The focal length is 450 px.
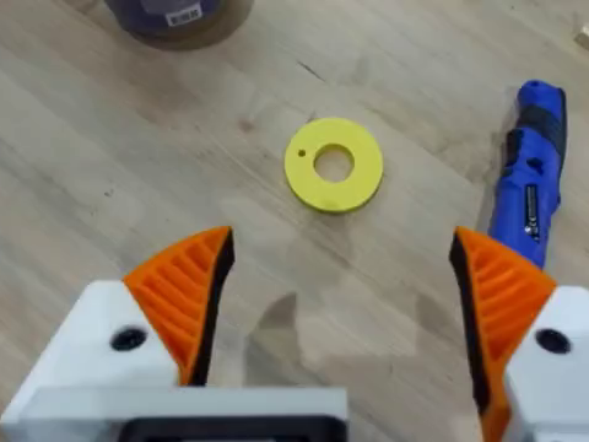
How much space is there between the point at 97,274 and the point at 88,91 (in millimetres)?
173

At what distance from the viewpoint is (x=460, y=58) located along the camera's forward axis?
44.3cm

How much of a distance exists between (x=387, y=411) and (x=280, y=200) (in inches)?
7.94

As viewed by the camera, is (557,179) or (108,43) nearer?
(557,179)

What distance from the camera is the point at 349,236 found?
1.319ft

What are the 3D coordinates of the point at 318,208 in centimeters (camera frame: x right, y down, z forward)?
(2.1, -1.1, 39.4)

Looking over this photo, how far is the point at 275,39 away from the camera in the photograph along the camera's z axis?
448mm

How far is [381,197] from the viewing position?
0.410 metres

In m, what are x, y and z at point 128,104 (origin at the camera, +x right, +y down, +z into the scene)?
(-0.154, -0.109, 0.432)

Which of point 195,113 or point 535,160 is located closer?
point 535,160

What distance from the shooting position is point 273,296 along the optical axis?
39.0 cm

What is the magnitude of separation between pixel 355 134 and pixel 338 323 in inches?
6.69

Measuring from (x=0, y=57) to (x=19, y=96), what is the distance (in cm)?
4.6

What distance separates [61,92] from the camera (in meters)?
0.435

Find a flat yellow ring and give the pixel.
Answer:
(334, 165)

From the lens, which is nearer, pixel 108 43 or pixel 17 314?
pixel 17 314

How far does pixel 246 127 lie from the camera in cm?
42.7

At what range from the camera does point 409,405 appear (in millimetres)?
368

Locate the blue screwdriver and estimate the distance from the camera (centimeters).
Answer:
[529, 160], 38.1 centimeters
